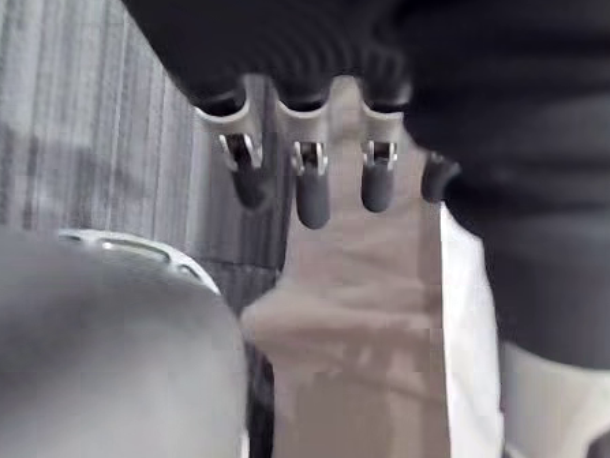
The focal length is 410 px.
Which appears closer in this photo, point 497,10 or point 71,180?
point 497,10

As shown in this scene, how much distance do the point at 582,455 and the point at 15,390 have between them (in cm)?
14.1

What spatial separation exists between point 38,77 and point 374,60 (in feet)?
2.017

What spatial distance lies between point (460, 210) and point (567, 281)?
0.020 metres

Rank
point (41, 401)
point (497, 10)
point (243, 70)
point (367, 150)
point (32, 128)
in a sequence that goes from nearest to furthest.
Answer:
point (497, 10)
point (243, 70)
point (41, 401)
point (367, 150)
point (32, 128)

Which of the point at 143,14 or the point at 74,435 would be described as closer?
the point at 143,14

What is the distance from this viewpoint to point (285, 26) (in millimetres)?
79

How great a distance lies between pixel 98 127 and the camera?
0.596 meters

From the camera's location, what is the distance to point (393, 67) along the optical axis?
74 millimetres

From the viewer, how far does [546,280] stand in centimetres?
5.6

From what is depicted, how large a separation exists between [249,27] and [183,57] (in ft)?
0.063

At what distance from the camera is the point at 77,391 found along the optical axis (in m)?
0.133

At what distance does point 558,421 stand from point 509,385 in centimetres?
1.0

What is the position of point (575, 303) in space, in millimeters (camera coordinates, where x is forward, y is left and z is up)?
(55, -39, -11)

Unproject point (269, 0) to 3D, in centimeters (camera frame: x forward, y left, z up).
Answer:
(7.5, 0.5, 3.8)

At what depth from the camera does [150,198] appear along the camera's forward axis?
2.027ft

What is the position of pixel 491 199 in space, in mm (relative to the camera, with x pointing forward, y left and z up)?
(59, -28, 4)

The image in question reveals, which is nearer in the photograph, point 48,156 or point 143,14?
point 143,14

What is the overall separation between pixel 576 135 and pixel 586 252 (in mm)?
15

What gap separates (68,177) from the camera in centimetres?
56.9

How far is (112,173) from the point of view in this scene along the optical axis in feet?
1.957

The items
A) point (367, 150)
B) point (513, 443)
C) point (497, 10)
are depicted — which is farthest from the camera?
point (367, 150)

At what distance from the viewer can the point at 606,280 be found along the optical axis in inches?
2.03
